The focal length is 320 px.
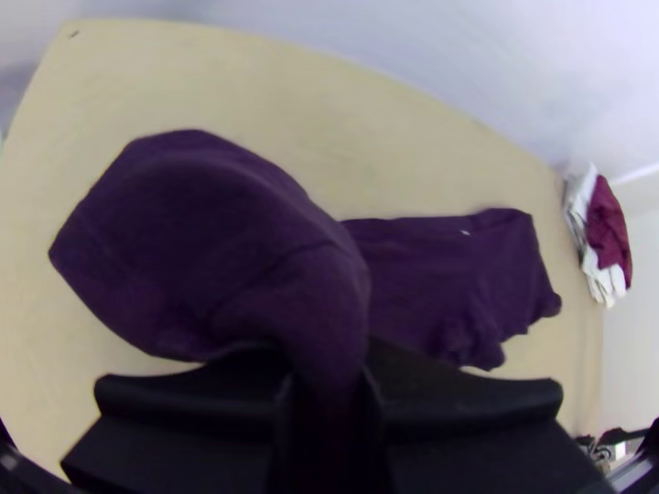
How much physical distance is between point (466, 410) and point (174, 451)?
0.043 m

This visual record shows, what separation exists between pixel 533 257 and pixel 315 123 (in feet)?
1.156

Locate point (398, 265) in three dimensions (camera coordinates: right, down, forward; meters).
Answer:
(0.065, 0.017, 0.291)

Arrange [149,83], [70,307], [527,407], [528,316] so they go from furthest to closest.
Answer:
[528,316]
[149,83]
[70,307]
[527,407]

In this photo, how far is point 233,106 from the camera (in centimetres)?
25.6

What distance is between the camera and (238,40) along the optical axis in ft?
0.892

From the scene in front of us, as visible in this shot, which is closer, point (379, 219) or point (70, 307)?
point (70, 307)

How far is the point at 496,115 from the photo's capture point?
1.792 feet

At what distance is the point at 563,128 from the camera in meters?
0.559

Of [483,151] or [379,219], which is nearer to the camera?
[379,219]

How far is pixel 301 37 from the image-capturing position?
371 millimetres

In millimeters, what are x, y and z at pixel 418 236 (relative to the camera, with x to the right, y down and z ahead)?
(89, -11, 308)

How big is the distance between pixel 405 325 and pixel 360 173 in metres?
0.152

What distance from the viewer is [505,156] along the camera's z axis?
472mm

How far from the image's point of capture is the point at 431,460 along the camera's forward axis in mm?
35

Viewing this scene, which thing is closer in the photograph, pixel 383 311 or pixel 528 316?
pixel 383 311

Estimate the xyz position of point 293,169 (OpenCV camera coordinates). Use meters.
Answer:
(-0.032, -0.068, 0.270)

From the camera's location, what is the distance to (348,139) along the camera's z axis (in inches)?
12.10

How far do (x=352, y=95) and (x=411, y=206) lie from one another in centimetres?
14.1

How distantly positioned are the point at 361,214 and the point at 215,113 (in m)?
0.162

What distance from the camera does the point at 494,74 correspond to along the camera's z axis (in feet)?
1.424

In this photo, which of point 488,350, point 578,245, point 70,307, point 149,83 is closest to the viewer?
point 70,307

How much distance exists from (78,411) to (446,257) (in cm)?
36.2
